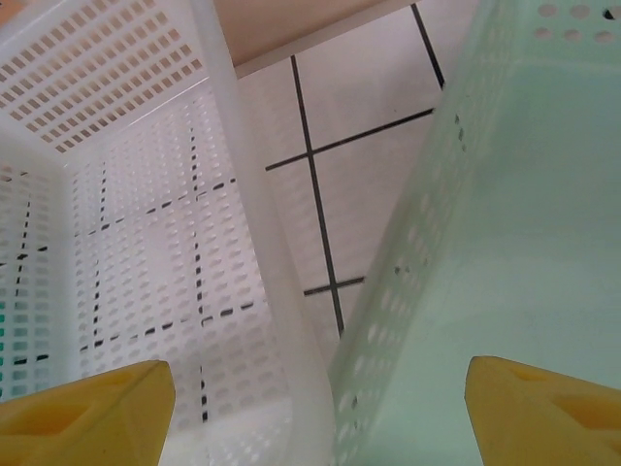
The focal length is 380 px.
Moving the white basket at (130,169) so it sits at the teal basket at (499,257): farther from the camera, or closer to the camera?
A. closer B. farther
A.
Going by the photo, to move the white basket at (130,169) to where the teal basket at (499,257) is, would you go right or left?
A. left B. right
B.
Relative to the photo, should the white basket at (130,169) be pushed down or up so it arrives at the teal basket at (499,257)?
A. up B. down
B.
